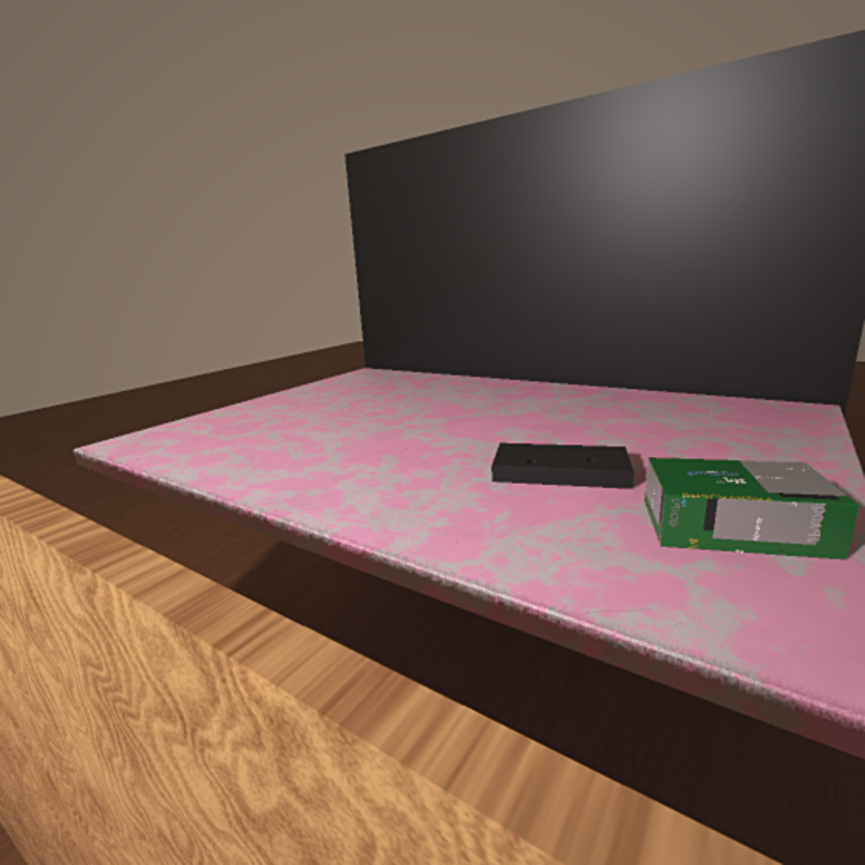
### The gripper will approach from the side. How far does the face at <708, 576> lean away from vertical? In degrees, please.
90

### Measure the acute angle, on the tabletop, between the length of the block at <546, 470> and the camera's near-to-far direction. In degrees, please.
75

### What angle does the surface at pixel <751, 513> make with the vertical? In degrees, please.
0

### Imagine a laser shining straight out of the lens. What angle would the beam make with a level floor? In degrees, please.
18

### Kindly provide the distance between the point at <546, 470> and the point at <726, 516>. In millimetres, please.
210

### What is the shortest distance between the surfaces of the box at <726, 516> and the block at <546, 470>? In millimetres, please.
34

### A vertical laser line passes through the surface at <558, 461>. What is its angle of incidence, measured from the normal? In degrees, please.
1

